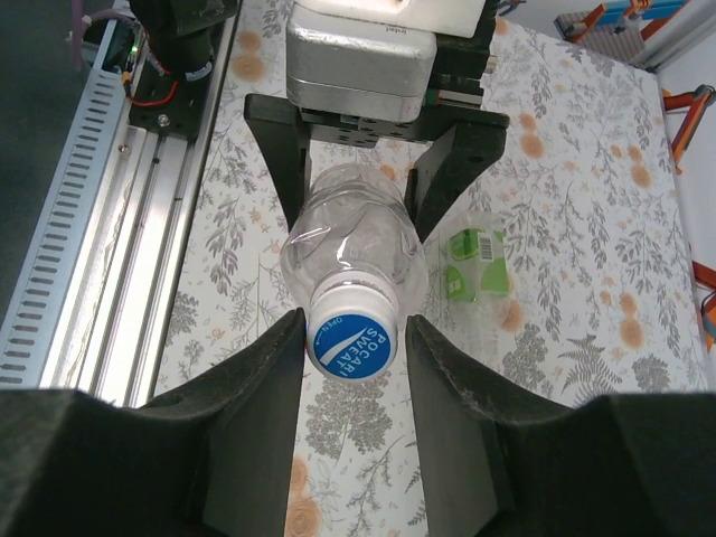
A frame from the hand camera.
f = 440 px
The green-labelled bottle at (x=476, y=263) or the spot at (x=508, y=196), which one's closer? The green-labelled bottle at (x=476, y=263)
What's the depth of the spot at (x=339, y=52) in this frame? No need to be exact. 12 centimeters
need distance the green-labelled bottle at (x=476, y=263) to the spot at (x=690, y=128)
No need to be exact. 57 centimeters
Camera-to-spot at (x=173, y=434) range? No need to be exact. 5 centimeters
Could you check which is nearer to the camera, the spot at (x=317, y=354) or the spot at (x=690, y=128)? The spot at (x=317, y=354)
